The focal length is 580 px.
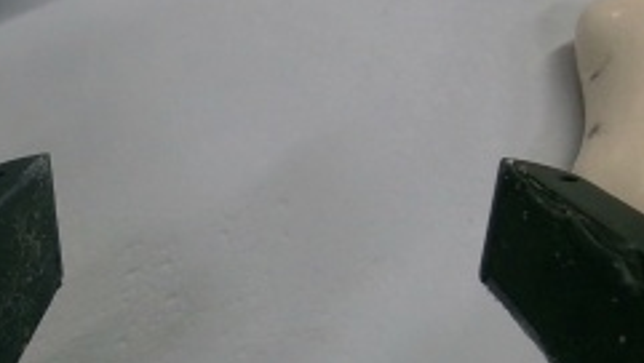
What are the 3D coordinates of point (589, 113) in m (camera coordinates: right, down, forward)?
(0.081, -0.021, 0.193)

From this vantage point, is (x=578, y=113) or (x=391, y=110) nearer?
(x=391, y=110)

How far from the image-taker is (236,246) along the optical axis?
0.15 m

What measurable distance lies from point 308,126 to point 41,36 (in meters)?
0.09

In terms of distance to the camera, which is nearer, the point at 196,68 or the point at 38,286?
the point at 38,286

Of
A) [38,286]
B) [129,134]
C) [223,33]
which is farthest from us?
[223,33]

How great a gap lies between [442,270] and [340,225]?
3.1cm

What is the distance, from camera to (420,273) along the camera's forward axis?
0.17m

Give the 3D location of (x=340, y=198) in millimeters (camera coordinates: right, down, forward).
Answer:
(5, 5, 170)

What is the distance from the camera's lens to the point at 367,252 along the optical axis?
0.17 m

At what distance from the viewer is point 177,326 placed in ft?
0.46

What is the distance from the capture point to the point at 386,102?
0.19 metres

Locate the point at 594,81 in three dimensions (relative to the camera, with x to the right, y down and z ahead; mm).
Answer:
(84, -31, 197)

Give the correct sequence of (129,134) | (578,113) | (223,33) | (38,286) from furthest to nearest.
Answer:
1. (578,113)
2. (223,33)
3. (129,134)
4. (38,286)

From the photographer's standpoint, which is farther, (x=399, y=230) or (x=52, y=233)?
(x=399, y=230)

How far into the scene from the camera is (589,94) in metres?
0.20

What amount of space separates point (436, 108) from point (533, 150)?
34 millimetres

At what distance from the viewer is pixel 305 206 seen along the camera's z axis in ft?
0.55

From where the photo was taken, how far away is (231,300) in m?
0.15

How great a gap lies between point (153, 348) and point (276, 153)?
0.216 feet

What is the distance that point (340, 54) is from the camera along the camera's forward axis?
19.4 centimetres

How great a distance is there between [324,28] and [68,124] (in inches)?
3.52

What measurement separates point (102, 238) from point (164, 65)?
59 mm
